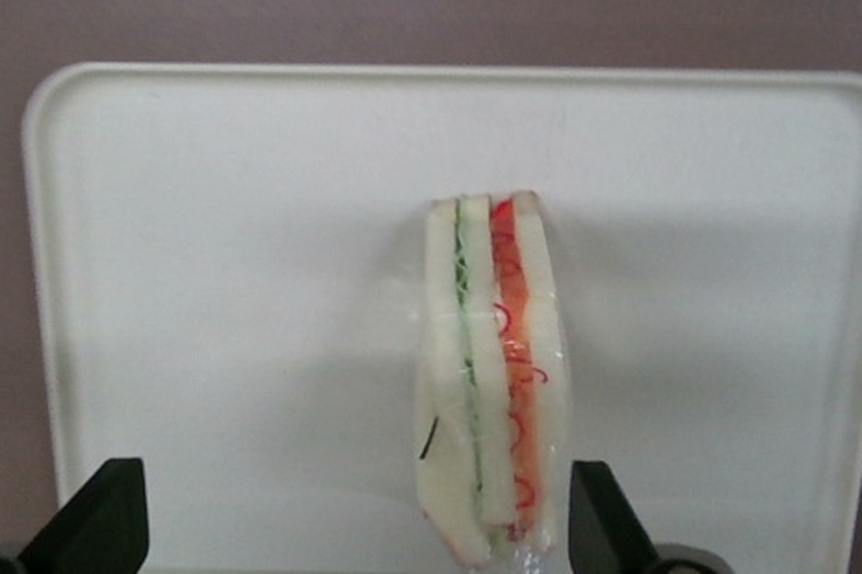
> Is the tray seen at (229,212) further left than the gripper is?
yes
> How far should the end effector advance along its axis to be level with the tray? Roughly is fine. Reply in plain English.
168 mm more.
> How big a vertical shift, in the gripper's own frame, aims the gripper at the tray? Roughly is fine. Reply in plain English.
37 mm up in the wrist view.
